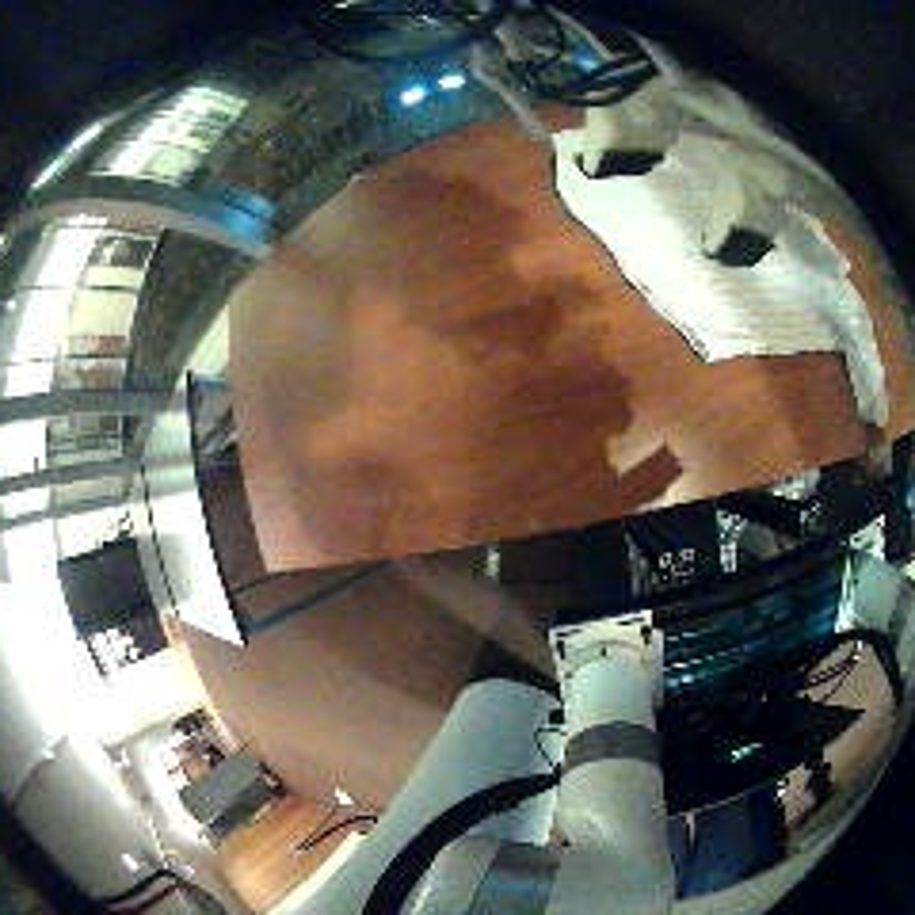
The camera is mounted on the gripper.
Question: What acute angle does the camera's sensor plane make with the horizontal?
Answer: 21 deg.

